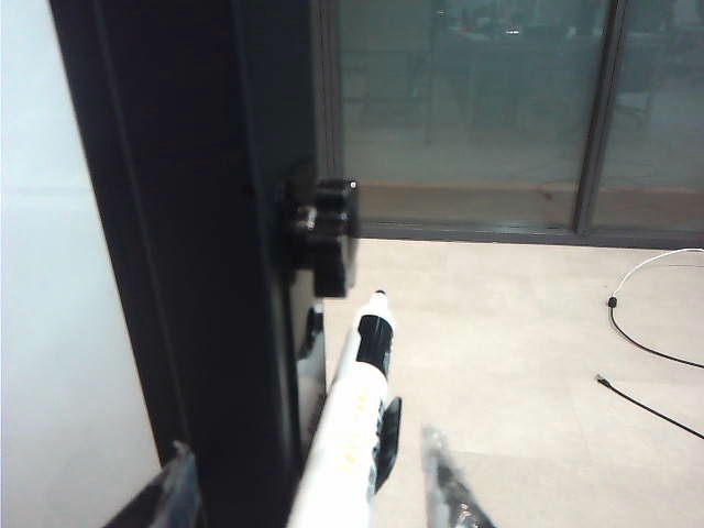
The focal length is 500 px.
the spot at (659, 406) depth value = 1.308 m
extra camera distance the pen at (352, 407) compared to the black knob at (330, 237) = 0.032 m
the black clip at (388, 440) z-depth = 0.119 m
the spot at (468, 298) depth from viewpoint = 1.822 m
